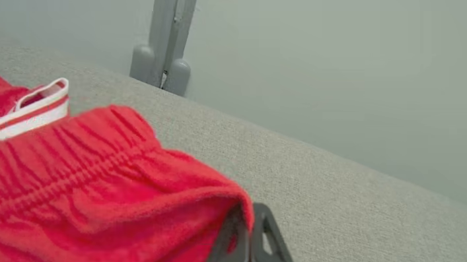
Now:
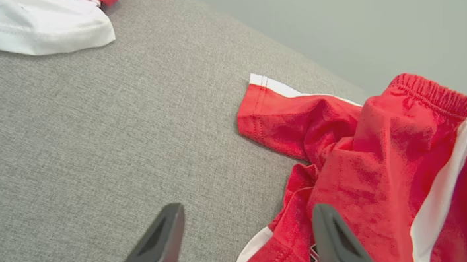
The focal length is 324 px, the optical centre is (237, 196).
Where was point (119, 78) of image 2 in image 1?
out of view
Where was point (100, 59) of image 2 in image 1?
out of view
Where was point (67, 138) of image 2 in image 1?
out of view
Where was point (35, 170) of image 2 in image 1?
out of view
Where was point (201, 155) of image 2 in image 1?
out of view
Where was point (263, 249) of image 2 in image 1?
out of view
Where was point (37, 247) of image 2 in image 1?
out of view
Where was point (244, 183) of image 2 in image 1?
out of view
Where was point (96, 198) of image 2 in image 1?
out of view
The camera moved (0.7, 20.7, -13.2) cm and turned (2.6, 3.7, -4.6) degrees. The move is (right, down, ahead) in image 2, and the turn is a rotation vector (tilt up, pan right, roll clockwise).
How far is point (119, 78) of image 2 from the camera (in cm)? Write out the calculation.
Match in image 1: out of view, so can't triangulate
Estimated depth ≈ 22.9 cm
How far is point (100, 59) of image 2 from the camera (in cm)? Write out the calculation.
Match in image 1: out of view, so can't triangulate
Estimated depth ≈ 23.2 cm
